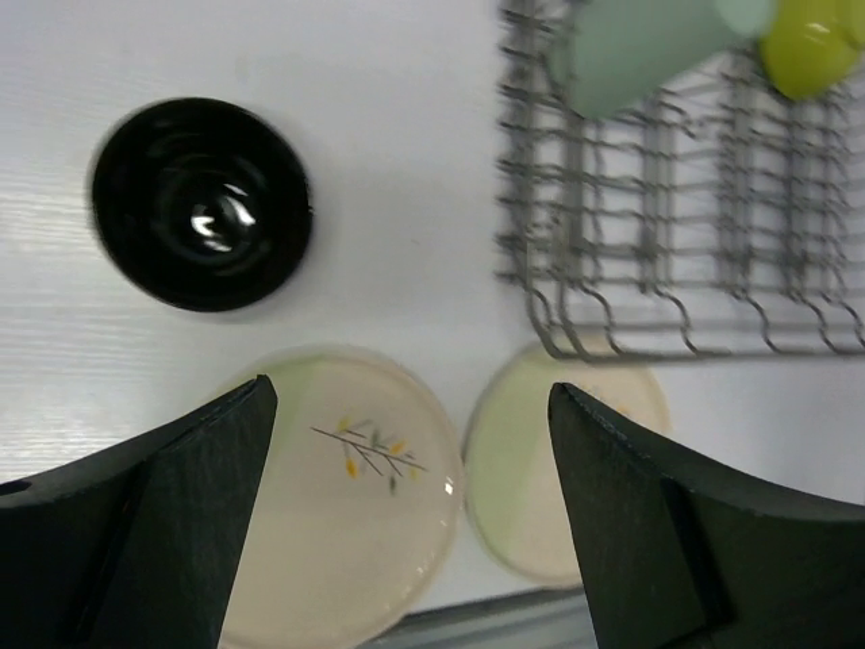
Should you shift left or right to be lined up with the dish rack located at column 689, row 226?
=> Right.
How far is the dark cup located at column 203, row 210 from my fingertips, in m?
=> 0.232 m.
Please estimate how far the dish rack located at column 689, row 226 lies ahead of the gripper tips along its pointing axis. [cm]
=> 31.1 cm.
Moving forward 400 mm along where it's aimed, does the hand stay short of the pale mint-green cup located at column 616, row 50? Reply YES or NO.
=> NO.
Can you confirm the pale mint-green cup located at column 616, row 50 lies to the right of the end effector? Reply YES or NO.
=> YES.
